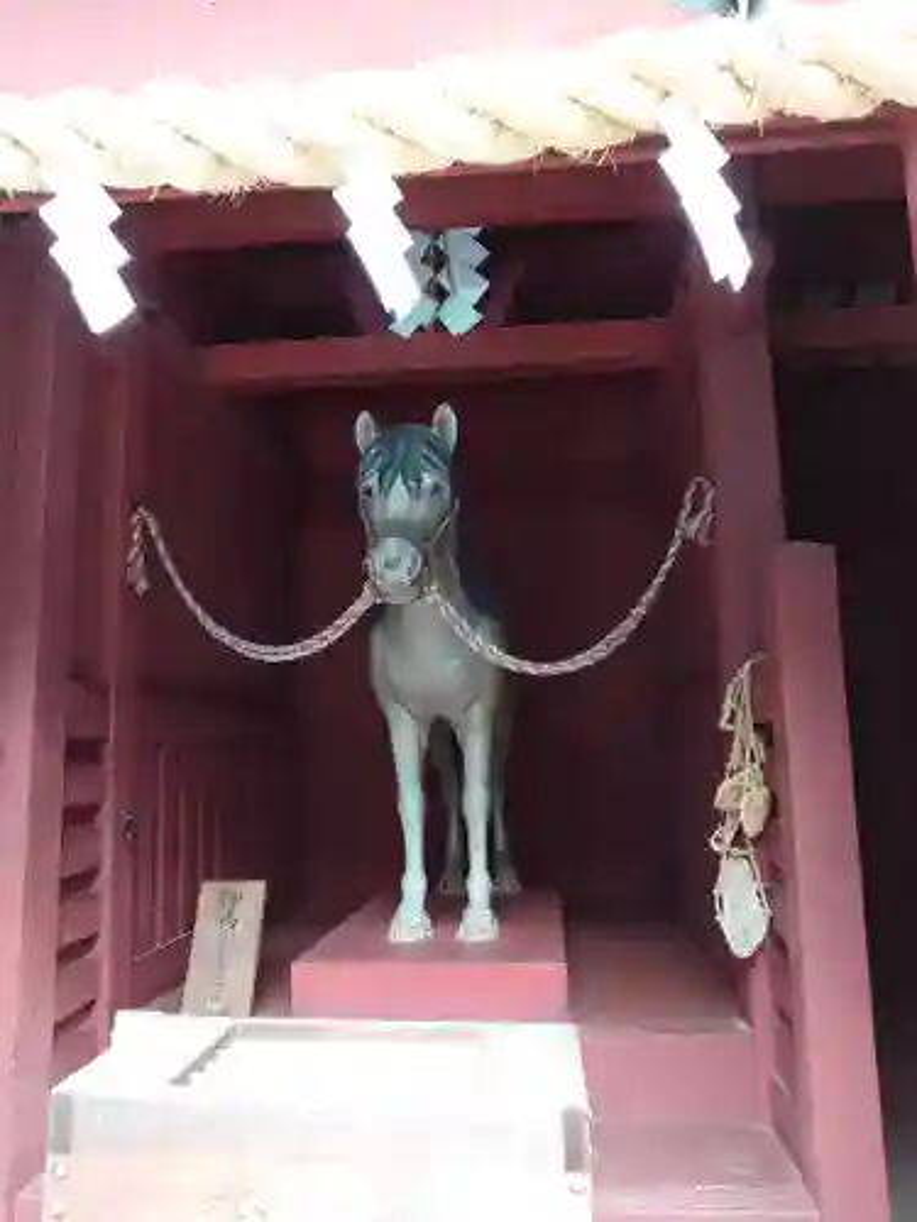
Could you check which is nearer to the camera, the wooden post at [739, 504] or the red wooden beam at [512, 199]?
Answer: The red wooden beam
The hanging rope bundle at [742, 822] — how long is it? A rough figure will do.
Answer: 2 ft
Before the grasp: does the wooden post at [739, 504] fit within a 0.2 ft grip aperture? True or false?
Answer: False
